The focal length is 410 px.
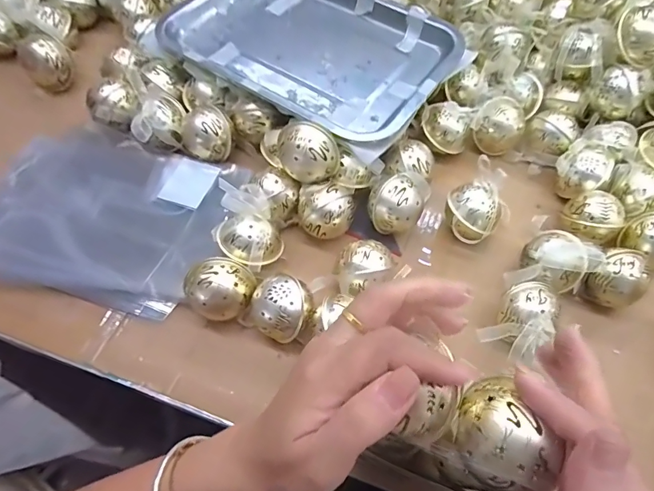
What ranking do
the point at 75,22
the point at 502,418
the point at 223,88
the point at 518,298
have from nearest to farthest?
the point at 502,418 → the point at 518,298 → the point at 223,88 → the point at 75,22

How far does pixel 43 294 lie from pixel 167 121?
211 mm

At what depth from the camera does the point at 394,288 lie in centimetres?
20.3

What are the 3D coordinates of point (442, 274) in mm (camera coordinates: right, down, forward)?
(118, 31, 410)

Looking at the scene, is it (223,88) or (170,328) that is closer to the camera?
(170,328)

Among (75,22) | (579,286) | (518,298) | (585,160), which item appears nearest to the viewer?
(518,298)

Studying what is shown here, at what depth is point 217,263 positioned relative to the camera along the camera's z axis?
0.36 m

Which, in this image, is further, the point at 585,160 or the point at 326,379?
the point at 585,160

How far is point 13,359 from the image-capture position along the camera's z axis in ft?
1.82

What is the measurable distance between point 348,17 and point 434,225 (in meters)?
0.28

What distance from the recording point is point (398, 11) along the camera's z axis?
512 mm

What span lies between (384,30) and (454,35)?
0.09 m

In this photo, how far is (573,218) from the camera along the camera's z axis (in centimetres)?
39.8

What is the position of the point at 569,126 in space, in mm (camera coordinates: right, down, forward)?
(267, -129, 442)

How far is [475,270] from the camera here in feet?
1.35

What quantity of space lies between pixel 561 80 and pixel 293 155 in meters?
0.34

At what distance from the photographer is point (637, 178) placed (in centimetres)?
40.1

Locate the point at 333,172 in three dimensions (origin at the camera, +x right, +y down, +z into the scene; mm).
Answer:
(8, -68, 408)

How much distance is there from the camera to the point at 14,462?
55.5 centimetres

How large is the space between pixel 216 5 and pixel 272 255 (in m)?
0.34

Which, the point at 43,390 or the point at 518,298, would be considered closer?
the point at 518,298

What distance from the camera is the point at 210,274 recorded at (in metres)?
0.35

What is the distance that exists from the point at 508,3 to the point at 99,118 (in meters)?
0.49
